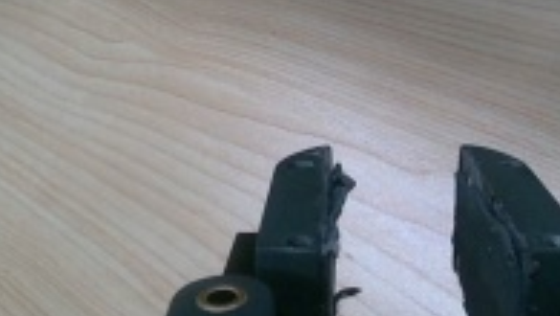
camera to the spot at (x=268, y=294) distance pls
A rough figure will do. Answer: In this image, the depth of the spot at (x=268, y=294) is roughly 7cm.
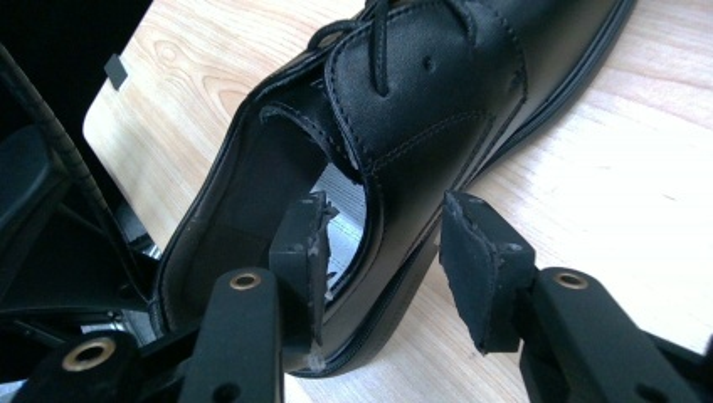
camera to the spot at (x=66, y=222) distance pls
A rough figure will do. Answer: In this image, the depth of the spot at (x=66, y=222) is roughly 31cm.
